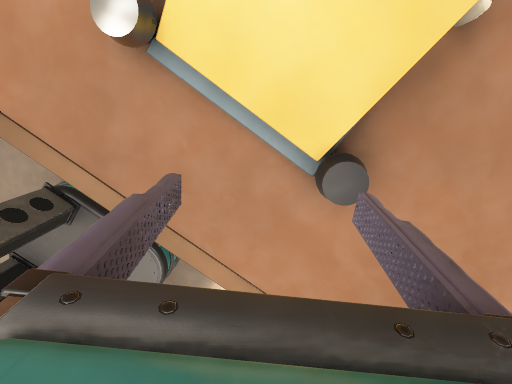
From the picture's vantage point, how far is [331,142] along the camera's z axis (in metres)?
0.272

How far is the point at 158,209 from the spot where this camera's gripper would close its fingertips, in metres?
0.081

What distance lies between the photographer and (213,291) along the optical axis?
0.249 ft

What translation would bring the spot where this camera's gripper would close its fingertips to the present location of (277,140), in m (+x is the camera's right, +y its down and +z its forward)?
(0.014, -0.060, 0.095)

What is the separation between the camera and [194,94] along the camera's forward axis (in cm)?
30.5

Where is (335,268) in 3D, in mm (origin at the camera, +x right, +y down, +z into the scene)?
(99, 96, 351)

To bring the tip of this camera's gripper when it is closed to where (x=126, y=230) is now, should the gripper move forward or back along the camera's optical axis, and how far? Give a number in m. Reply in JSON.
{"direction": "back", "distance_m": 0.085}

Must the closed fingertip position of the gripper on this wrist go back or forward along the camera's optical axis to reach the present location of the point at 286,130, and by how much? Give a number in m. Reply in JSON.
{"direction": "forward", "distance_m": 0.073}

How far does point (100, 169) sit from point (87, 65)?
11.7 centimetres

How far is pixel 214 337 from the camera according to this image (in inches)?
2.45

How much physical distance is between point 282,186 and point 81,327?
27.6 cm

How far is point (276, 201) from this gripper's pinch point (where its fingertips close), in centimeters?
12.5

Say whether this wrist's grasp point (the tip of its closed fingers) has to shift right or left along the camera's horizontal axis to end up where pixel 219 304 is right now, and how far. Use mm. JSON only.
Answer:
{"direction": "left", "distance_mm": 19}

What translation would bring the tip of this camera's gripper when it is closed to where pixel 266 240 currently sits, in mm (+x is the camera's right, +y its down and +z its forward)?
(4, 56, 141)

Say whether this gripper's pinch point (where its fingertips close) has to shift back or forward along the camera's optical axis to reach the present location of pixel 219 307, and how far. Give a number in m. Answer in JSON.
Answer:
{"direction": "back", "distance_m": 0.137}

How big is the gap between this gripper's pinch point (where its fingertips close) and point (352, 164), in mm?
103

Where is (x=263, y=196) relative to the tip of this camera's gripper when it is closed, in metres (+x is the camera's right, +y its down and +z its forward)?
(0.000, 0.001, 0.124)

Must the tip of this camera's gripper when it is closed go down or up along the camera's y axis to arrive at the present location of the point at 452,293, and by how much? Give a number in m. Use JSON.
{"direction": "down", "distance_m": 0.033}

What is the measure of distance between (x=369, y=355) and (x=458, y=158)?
1.021 feet

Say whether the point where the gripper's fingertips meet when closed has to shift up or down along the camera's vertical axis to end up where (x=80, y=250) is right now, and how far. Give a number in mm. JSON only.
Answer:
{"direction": "down", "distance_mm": 17}
